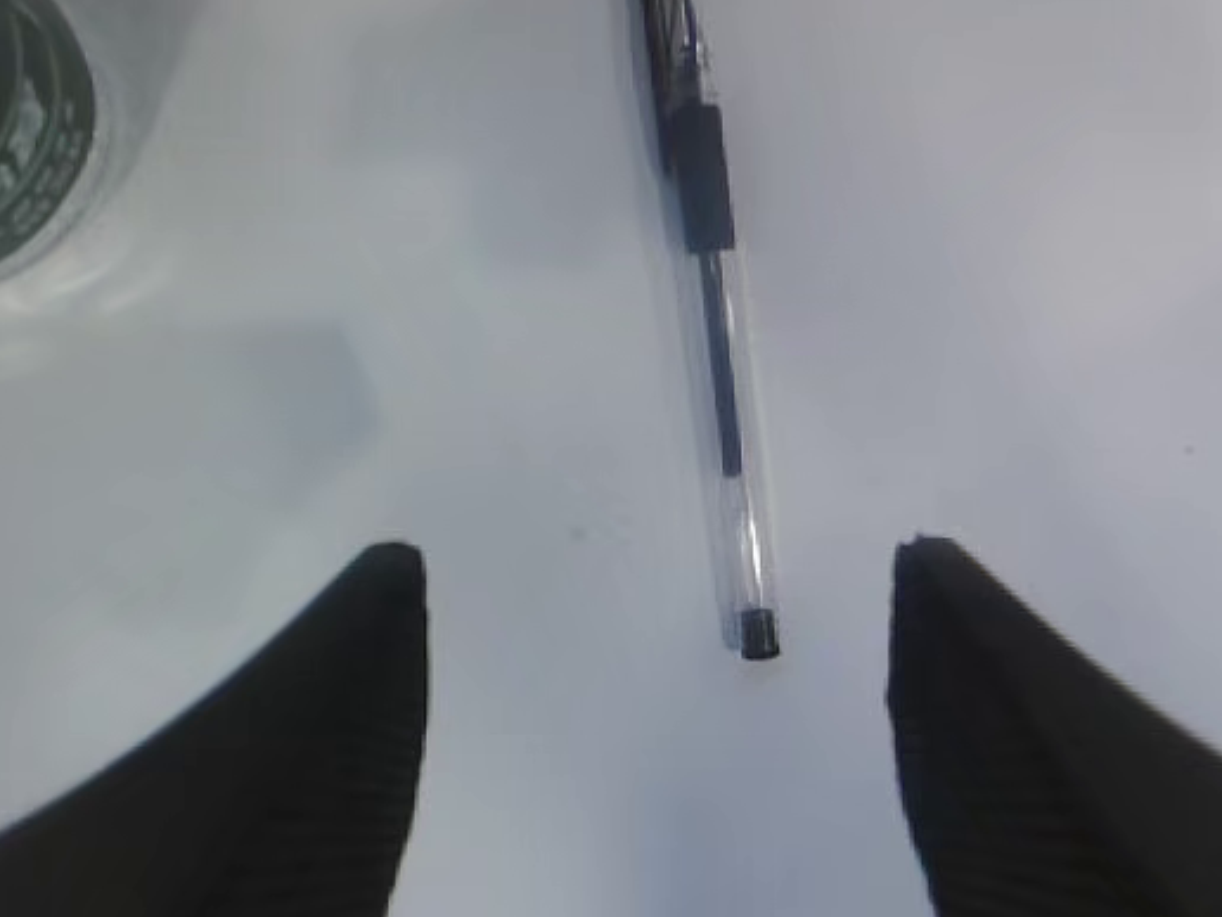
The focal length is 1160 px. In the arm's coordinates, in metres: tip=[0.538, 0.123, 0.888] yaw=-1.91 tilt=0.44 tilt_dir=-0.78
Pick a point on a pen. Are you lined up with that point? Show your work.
Pen: pixel (690, 117)
Where the gripper would land: (543, 490)
Gap right in the picture ≈ 0.029 m
Gap up in the picture ≈ 0.075 m
Picture right, in the arm's axes = (cos(yaw), sin(yaw)) = (cos(-1.91), sin(-1.91)) = (-0.333, -0.943)
Picture up, in the arm's axes = (-sin(yaw), cos(yaw)) = (0.943, -0.333)
Move = gap right · picture right + gap up · picture up = 0.029 · (-0.333, -0.943) + 0.075 · (0.943, -0.333) = (0.061, -0.052) m
New position = tip + move = (0.538, 0.123) + (0.061, -0.052) = (0.599, 0.071) m
Distance to move = √(0.061² + (-0.052)²) = 0.080 m
Lined up (within 0.02 m)? 0.080 ≥ 0.02, so no
